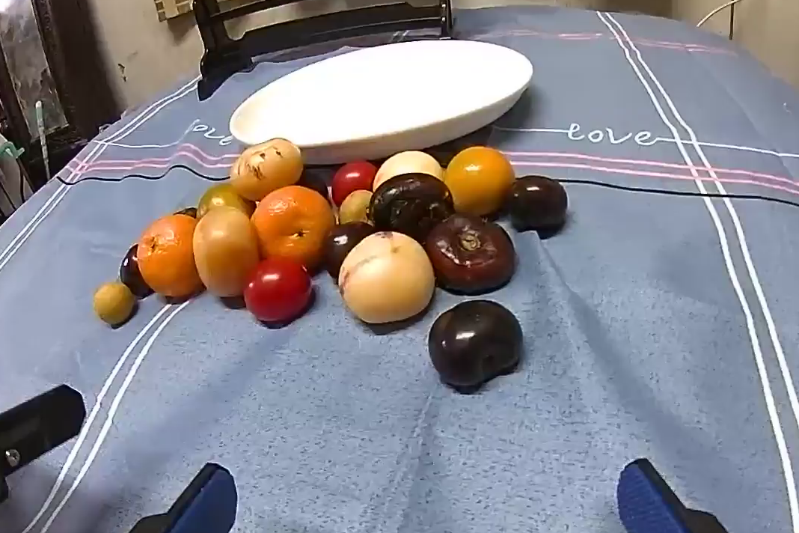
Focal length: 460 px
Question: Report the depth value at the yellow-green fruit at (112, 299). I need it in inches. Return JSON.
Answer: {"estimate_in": 8.6}

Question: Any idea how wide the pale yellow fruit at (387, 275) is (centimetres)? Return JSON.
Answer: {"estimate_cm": 4.0}

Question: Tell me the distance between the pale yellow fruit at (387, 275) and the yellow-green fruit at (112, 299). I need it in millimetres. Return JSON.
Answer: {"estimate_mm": 170}

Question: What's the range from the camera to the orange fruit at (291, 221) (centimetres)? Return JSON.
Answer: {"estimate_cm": 21.5}

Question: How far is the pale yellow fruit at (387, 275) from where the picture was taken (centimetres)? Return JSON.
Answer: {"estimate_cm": 18.5}

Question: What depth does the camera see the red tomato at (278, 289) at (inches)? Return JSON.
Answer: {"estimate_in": 7.9}

